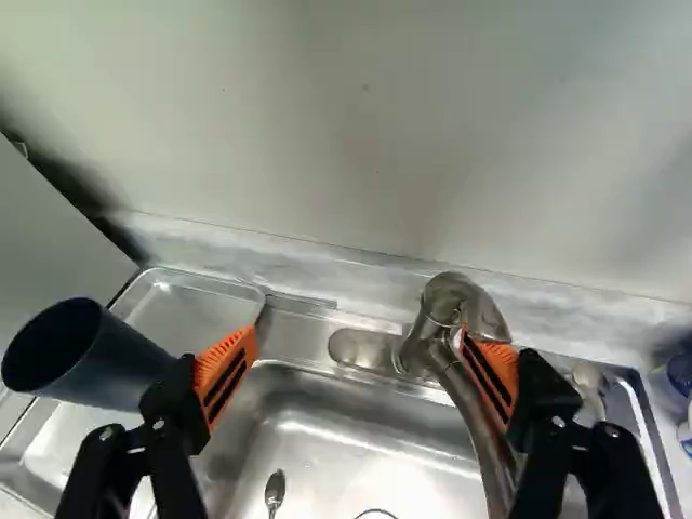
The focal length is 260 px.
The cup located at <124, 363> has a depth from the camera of 9.8in.
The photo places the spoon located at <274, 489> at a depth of 17.6in.
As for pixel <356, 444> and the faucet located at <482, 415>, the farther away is pixel <356, 444>.
